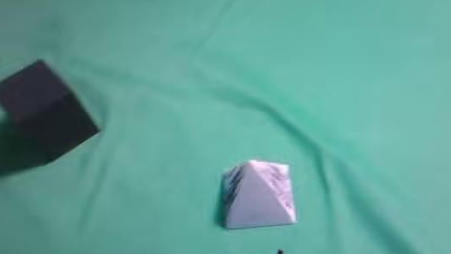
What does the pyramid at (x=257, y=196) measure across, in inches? Around 2.6 inches, I'd say.
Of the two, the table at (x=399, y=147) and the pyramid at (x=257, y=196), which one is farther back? The table is deeper.
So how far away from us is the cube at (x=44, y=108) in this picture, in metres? Estimated at 0.360 metres.
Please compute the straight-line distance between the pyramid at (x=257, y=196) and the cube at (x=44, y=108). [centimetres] I get 19.7 centimetres.
